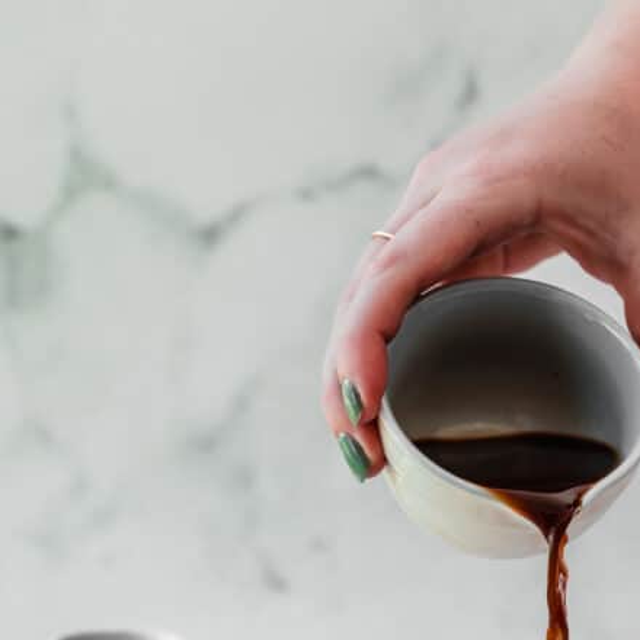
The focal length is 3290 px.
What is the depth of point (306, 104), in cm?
127.0
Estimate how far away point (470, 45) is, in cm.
125.8
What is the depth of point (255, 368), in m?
1.30
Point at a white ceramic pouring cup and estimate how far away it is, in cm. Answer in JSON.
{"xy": [508, 392], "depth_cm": 94.1}
